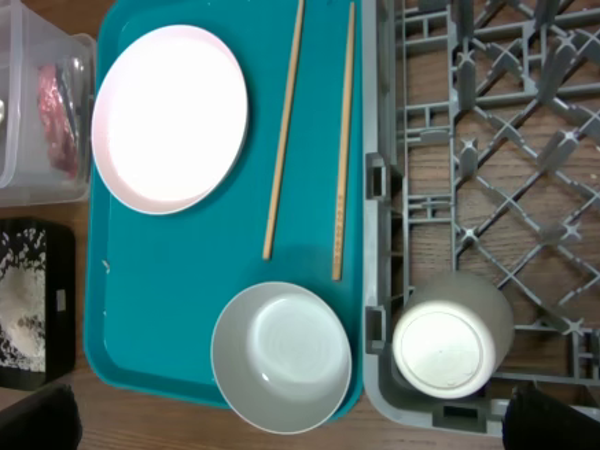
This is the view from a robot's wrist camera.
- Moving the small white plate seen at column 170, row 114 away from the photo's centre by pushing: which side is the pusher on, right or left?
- Right
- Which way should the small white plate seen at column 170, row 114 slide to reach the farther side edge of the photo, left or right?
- Right
